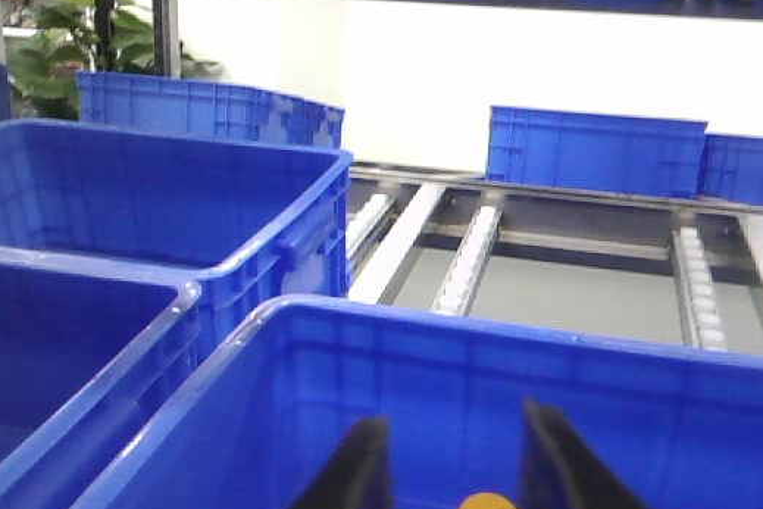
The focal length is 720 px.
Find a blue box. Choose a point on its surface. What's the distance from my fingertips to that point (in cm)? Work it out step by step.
Where the fingertips would meet: pixel (459, 466), depth ≈ 11.7 cm
Blue box: pixel (541, 147), depth ≈ 148.5 cm
Ahead = object depth - fingertip depth = 148.5 - 11.7 = 136.8 cm
Right of the fingertips ≈ 20.4 cm
Down from the fingertips ≈ -27.7 cm
Total distance = √(ahead² + right² + down²) = √(136.8² + 20.4² + (-27.7)²) = 141.1 cm
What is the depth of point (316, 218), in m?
0.700
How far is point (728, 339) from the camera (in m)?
0.875
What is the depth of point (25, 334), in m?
0.563
